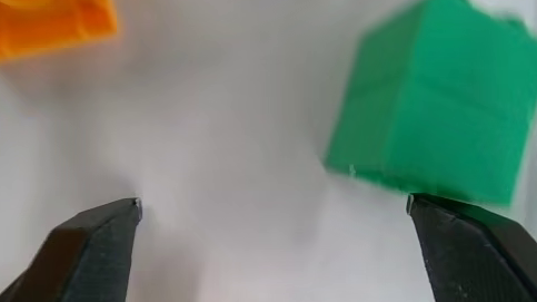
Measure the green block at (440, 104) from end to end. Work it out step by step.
Real size ≈ 4.0 cm
Opposite edges: (415, 190), (470, 5)
Apparent size = √((470 - 415)² + (190 - 5)²) = 193 px
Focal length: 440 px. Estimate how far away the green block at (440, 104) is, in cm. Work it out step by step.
Distance from the camera = focal length × real size / apparent size = 440 × 4.0 / 193 = 9.1 cm
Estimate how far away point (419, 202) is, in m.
0.097
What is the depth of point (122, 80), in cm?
10.8
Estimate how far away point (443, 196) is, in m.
0.095
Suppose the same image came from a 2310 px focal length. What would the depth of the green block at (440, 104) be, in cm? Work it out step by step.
Distance from the camera = focal length × real size / apparent size = 2310 × 4.0 / 193 = 47.9 cm
